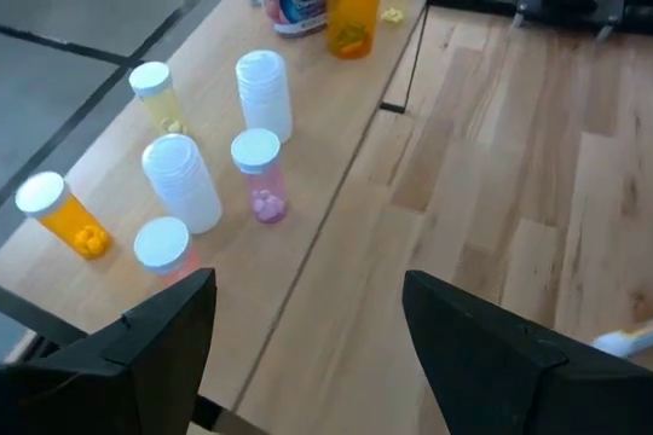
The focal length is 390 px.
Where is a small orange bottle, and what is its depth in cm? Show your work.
Position in the image: (347, 25)
Edges: (328, 29), (374, 29)
Size in the image = 374 - 328 = 46 px
Real size ~ 3.7 cm
Distance from the camera = focal length * real size / size in the image = 390 * 3.7 / 46 = 31.4 cm
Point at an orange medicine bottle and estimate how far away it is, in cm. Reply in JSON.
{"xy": [46, 201], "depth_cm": 20.9}
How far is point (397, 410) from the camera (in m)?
0.317
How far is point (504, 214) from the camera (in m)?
0.399
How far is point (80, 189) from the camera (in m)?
0.288
